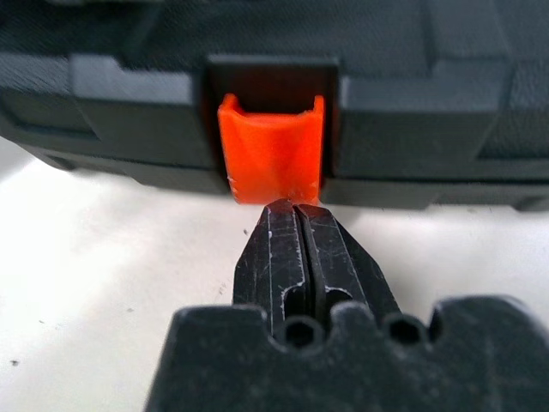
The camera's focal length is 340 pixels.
measured depth of the orange latch near <271, 154> = 90 mm
range to the point at <314, 18> = 86 mm
the orange latch near <271, 154> distance from the point at <158, 100> = 31 mm
the point at <457, 249> to the point at <274, 104> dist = 80 mm
which farther the point at <518, 377> or the point at <274, 104> = The point at <274, 104>
